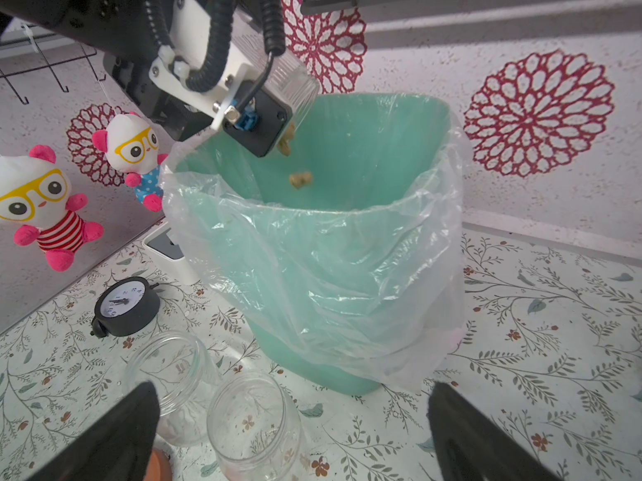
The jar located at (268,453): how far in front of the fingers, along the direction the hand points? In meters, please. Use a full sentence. The along-axis distance from the fingertips to the jar located at (268,453) works out to 0.054 m.
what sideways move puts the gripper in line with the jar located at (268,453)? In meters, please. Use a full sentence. Measured sideways from the fingers, the position of the jar located at (268,453) is 0.020 m left.
